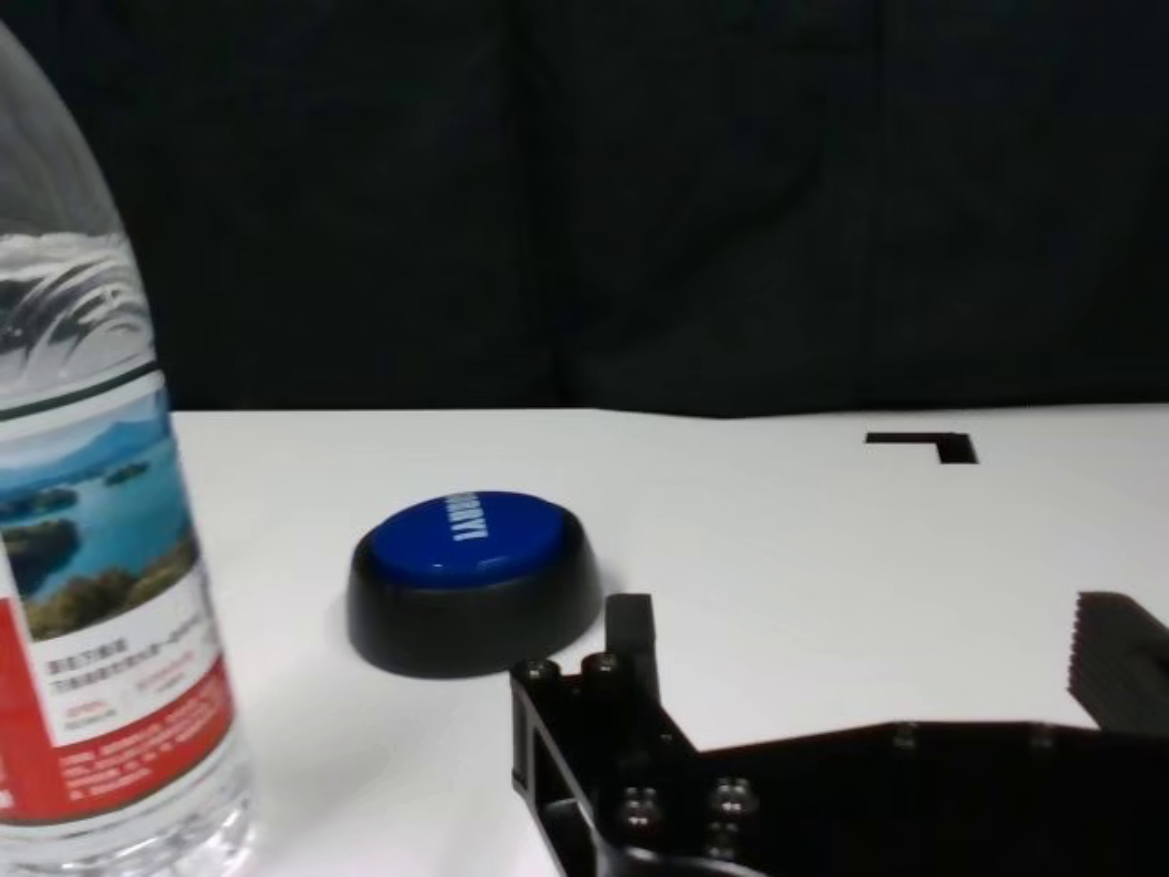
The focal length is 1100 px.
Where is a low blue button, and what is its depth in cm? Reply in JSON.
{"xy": [461, 539], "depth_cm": 35.4}
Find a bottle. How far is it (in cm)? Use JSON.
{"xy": [123, 762], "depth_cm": 23.6}
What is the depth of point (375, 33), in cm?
54.0
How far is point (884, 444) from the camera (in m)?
0.518
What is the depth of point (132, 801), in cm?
23.9
